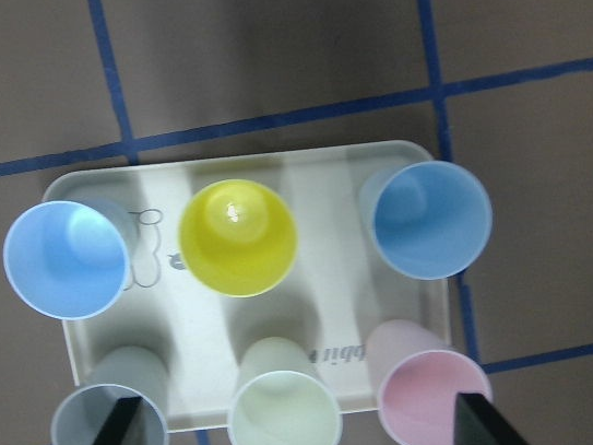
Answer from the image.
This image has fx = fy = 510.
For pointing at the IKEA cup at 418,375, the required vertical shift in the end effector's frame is down.
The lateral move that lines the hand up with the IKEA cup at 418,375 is 9.4 cm right.
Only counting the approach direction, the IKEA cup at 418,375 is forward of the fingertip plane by 16.9 cm.
